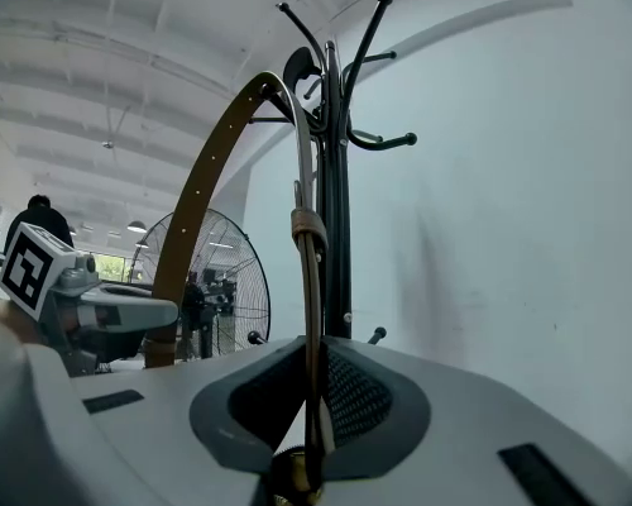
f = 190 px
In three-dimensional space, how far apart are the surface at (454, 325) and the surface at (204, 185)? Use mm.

594 millimetres or so.

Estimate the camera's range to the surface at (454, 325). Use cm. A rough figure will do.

Its depth is about 42 centimetres.

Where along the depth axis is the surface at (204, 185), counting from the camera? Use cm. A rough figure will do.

It's about 18 centimetres away.

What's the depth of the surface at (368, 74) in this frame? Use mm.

About 747 millimetres from the camera.

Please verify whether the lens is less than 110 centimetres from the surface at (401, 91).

Yes

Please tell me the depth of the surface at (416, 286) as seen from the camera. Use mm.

Approximately 507 millimetres.

